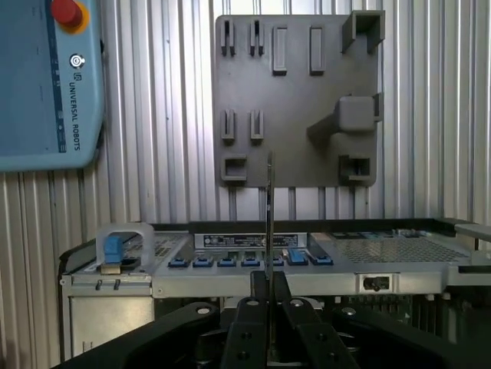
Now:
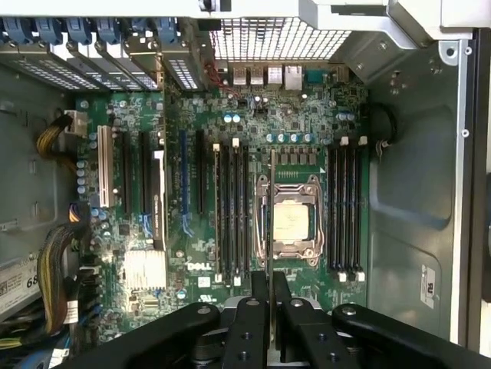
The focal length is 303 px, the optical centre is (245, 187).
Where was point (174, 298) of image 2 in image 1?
out of view
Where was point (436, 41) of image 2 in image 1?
out of view
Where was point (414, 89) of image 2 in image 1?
out of view
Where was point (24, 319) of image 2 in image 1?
out of view
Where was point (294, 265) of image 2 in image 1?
out of view
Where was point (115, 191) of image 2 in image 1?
hidden
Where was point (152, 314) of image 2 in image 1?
out of view
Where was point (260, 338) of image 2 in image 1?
on the gripper
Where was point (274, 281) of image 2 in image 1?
on the gripper
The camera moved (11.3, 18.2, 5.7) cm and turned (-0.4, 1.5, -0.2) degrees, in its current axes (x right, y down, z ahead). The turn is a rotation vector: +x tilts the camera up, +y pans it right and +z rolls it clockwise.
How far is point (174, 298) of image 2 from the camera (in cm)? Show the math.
In image 1: out of view, so can't triangulate
Depth by eye: about 34.0 cm
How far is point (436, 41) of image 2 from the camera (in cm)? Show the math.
In image 1: out of view, so can't triangulate
Depth by eye: about 18.8 cm
